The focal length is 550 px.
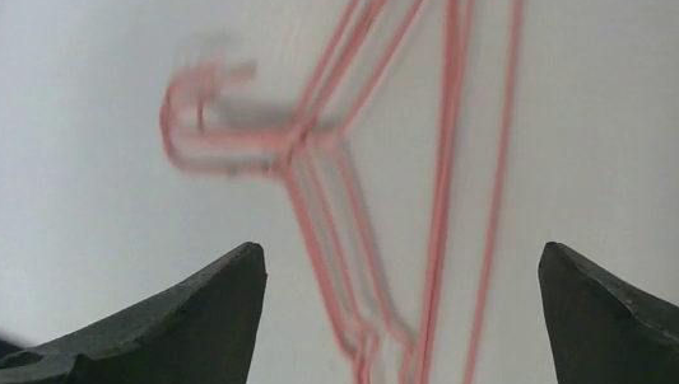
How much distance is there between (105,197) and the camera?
45.5 cm

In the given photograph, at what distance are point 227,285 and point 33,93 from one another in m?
0.439

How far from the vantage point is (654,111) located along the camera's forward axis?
0.325 m

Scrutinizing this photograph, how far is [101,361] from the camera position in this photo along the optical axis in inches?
2.99

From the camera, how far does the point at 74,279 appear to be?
460 mm

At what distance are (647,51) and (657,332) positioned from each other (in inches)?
12.17

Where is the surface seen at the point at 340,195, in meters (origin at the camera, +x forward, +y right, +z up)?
(0.391, 0.002, -0.002)

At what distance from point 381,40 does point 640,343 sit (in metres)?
0.334

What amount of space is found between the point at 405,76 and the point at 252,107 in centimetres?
11.7

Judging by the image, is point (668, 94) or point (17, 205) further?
point (17, 205)

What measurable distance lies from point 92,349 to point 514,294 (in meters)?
0.307

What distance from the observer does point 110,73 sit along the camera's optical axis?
46.0cm

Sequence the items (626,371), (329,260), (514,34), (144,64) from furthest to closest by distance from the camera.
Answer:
(144,64), (329,260), (514,34), (626,371)

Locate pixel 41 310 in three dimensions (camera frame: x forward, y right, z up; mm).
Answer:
(468, -235, -95)

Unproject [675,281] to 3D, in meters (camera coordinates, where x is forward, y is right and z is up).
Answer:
(0.316, 0.208, -0.056)

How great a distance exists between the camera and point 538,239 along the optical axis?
345 mm

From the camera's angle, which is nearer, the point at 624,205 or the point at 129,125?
the point at 624,205

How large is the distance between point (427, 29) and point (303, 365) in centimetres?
25.1

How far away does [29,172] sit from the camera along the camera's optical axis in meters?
0.480

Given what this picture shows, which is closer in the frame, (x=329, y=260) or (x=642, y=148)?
(x=642, y=148)

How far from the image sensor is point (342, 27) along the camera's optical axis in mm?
397

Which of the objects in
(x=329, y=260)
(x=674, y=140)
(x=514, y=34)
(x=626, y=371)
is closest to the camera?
(x=626, y=371)

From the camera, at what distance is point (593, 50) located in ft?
1.112
